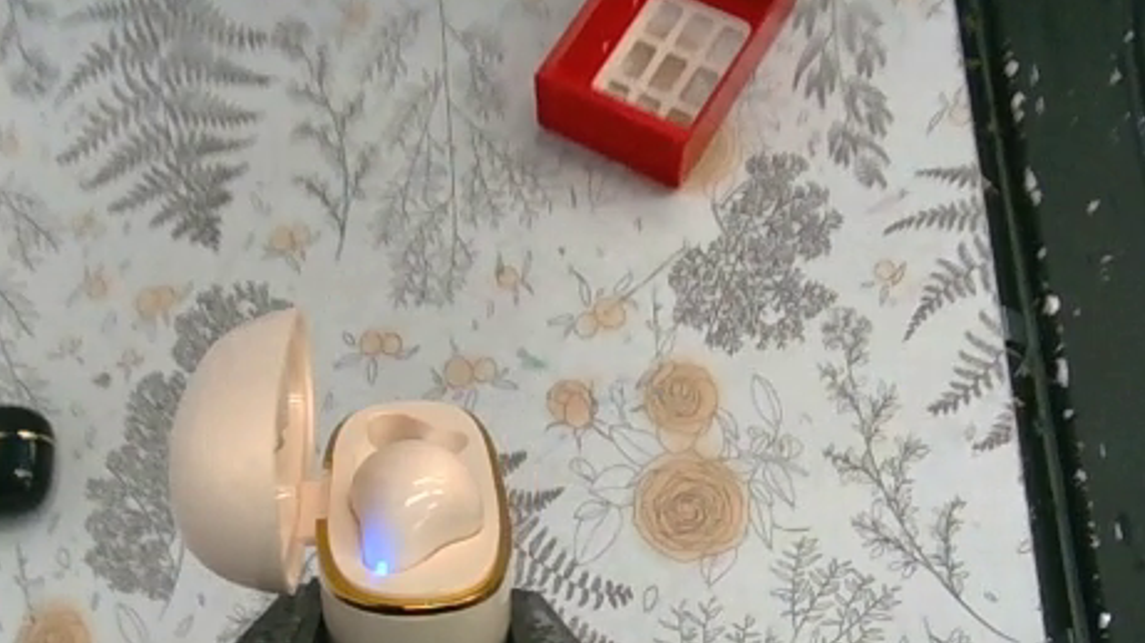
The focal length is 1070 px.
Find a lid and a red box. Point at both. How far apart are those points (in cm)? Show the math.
Lid: at (244, 500), depth ~ 11.6 cm
Red box: at (639, 120), depth ~ 38.9 cm
Gap in the image plane ~ 16.5 cm
Depth gap = 38.9 - 11.6 = 27.3 cm
Distance = sqrt(gap in the image plane**2 + depth gap**2) = sqrt(16.5**2 + 27.3**2) = 31.9 cm
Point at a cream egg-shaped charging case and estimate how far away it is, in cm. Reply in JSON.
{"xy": [398, 512], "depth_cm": 12.0}
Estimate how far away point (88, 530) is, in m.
0.410
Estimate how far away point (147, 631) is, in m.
0.395
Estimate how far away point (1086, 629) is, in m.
0.349
